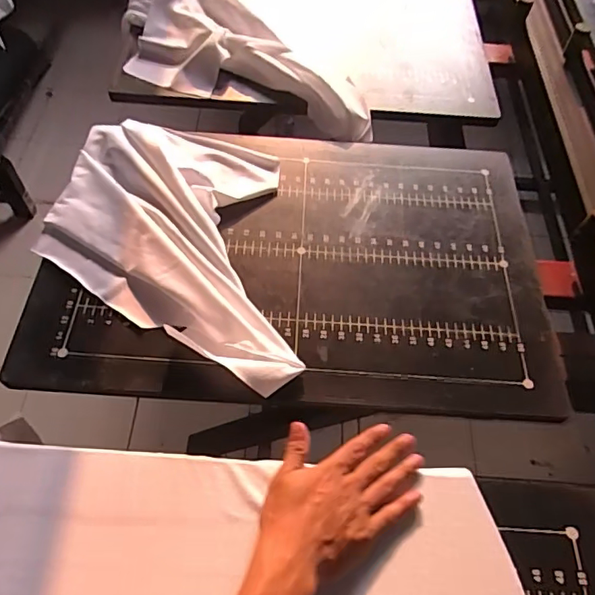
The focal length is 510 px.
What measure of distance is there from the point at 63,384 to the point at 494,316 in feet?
1.598

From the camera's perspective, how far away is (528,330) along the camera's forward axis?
59.3cm

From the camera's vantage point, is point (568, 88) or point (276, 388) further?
point (568, 88)

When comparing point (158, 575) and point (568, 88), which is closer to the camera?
point (158, 575)

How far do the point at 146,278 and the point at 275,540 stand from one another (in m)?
0.325

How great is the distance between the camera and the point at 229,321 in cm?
56.2

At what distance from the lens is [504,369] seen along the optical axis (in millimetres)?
572

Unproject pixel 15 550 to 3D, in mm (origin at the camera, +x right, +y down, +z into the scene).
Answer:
(-250, 225, 448)

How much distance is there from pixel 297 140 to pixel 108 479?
1.716 ft

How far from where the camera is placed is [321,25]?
3.901 ft

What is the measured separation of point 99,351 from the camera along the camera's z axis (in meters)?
0.558

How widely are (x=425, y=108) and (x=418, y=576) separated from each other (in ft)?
2.163

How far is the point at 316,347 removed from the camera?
569 millimetres

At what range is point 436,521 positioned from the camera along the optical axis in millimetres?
479

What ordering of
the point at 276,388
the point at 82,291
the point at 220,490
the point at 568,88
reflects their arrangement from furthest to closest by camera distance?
the point at 568,88 > the point at 82,291 > the point at 276,388 > the point at 220,490

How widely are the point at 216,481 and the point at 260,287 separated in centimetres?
23.2

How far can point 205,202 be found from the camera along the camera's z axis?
0.659 meters

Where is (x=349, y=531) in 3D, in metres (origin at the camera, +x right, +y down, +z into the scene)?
(0.044, 0.201, 0.439)

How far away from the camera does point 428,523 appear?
0.478 meters

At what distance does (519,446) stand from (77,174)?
697 mm

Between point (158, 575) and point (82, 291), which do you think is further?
point (82, 291)

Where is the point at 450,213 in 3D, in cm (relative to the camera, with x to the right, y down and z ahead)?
(20.2, -11.1, 68.5)

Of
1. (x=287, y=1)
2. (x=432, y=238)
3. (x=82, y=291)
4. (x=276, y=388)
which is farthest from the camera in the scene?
(x=287, y=1)
